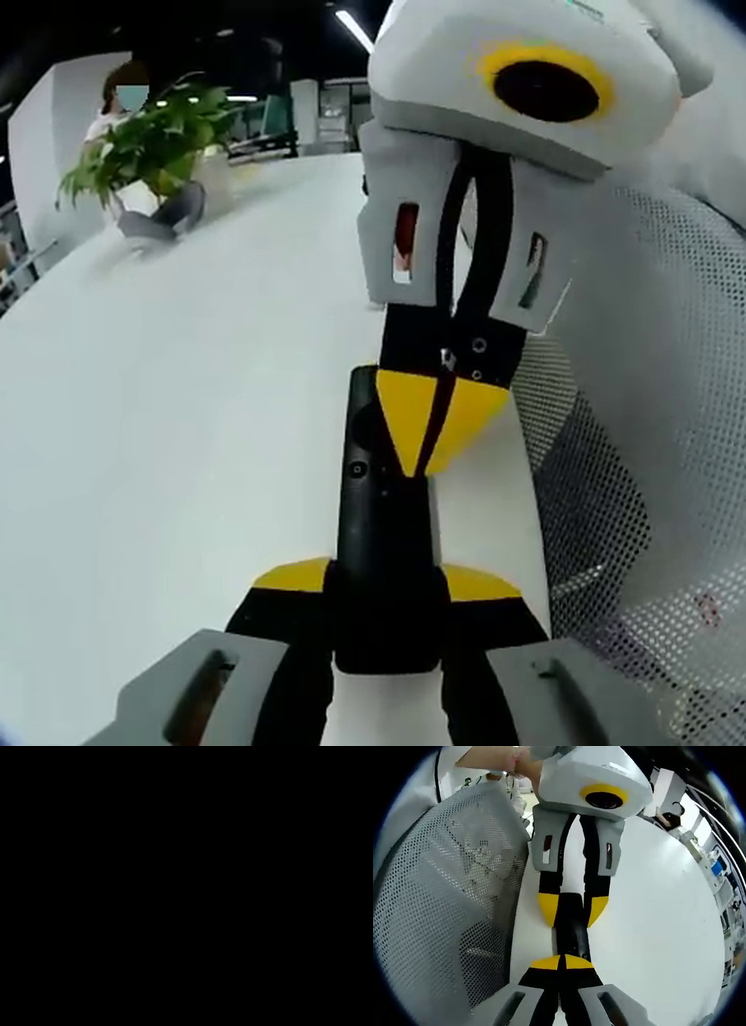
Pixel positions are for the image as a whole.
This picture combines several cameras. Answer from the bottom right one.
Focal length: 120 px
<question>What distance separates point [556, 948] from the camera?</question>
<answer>That's 5.5 inches.</answer>
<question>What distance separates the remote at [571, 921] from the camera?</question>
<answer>That's 5.8 inches.</answer>
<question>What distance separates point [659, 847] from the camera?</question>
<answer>That's 13.8 inches.</answer>
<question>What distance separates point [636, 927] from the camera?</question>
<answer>That's 6.5 inches.</answer>
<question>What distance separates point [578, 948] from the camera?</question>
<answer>That's 5.1 inches.</answer>
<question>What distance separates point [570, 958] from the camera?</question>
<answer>That's 3.8 inches.</answer>
